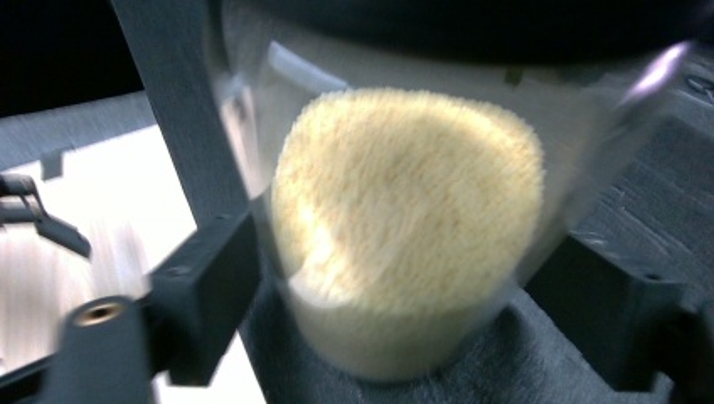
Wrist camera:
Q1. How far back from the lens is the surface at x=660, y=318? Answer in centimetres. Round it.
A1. 7 cm

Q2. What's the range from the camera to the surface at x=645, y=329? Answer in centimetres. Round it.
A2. 7 cm

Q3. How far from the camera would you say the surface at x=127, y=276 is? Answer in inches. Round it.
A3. 13 in

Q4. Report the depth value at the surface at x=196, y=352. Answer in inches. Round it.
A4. 3 in

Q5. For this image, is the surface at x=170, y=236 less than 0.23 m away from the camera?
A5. No

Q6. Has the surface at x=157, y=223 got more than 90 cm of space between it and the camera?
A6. No

